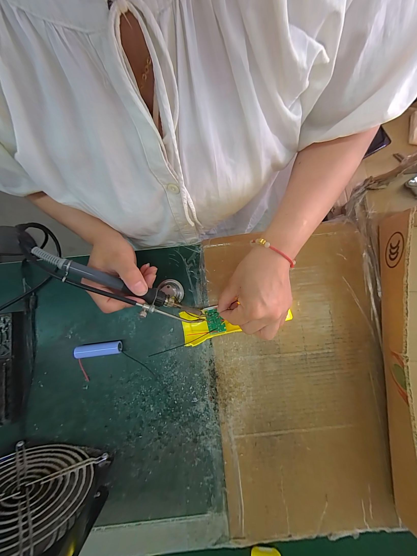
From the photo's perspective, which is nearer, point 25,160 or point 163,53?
point 163,53

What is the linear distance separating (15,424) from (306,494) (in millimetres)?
402

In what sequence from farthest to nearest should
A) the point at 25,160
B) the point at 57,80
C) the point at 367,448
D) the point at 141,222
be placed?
1. the point at 367,448
2. the point at 141,222
3. the point at 25,160
4. the point at 57,80

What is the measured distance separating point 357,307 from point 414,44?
11.01 inches

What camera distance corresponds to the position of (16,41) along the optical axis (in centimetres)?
12.7

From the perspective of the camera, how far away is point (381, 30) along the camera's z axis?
0.474 ft

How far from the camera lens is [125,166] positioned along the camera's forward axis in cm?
19.6

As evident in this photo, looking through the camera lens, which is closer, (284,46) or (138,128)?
(284,46)

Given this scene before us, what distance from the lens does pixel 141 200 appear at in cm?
22.6

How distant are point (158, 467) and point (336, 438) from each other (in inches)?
9.93

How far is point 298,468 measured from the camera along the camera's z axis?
275 millimetres

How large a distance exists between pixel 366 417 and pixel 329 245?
0.841 feet

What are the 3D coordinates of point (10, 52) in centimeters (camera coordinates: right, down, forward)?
(-12.8, -14.6, 12.9)

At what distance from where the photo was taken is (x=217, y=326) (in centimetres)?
28.7

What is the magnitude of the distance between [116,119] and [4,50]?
68 millimetres

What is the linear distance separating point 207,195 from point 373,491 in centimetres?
44.1

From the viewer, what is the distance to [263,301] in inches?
8.37

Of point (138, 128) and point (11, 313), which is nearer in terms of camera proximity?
point (138, 128)

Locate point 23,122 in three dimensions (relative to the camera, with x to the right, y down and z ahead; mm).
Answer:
(-147, -123, 159)

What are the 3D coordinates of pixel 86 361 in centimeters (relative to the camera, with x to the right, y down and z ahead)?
(-18.3, 12.4, 30.0)

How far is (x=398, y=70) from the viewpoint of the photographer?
0.163 meters

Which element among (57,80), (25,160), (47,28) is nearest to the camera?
(47,28)

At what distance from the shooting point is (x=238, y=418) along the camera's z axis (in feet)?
0.942
